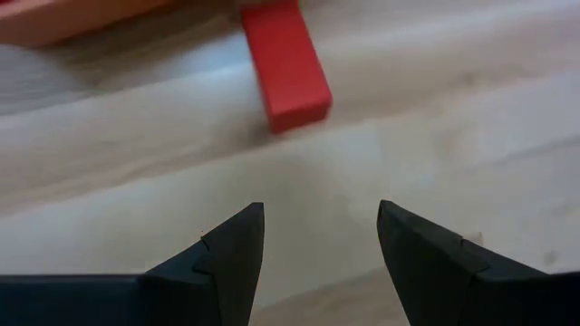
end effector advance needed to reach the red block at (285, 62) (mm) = 49
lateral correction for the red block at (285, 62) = left
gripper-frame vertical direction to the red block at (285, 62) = up
